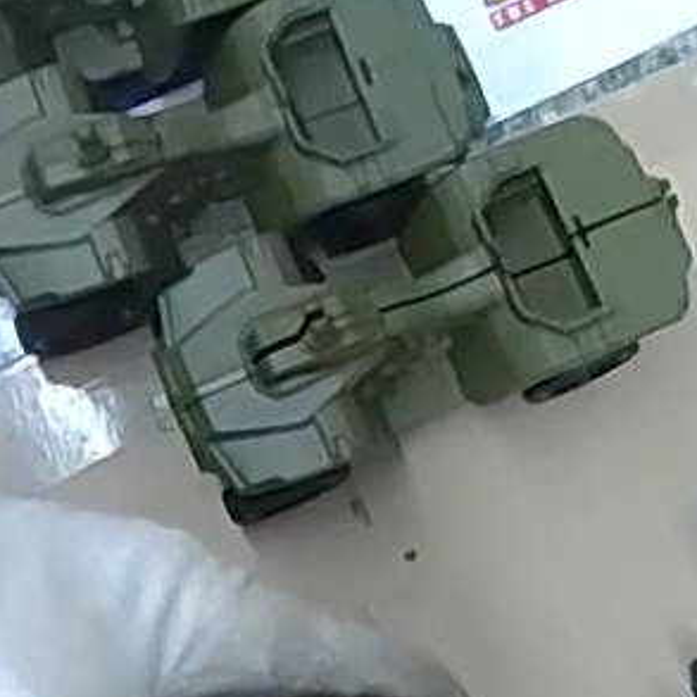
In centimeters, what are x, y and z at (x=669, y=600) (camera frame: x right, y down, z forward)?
(11.6, 9.1, 52.9)

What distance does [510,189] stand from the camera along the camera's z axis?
50.5cm

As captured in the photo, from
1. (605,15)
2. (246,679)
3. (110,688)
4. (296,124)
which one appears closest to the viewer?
(110,688)

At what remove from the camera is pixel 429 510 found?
53.2 centimetres

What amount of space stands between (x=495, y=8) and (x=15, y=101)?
19.9 cm

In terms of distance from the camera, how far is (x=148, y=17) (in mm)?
537

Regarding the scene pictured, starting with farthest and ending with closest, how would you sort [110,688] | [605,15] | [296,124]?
1. [605,15]
2. [296,124]
3. [110,688]

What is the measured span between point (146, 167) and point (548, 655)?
0.729 ft

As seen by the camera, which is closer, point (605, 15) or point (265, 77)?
point (265, 77)

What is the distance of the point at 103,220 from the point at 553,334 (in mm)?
153

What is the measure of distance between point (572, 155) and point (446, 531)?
0.141 meters

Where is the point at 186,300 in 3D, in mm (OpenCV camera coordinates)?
(-53, -16, 484)

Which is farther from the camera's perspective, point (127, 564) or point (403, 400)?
point (403, 400)

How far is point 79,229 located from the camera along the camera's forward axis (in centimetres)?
48.6

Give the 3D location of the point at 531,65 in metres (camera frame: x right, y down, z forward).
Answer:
(0.072, -0.110, 0.580)

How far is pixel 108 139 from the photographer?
47.5 cm

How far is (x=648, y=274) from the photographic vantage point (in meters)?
0.492

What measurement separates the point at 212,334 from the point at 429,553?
11.8 cm

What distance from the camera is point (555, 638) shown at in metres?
0.528

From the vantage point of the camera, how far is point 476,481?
53.5 centimetres

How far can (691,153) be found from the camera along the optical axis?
560 millimetres

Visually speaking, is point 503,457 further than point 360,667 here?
Yes

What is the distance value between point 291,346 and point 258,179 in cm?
7.4
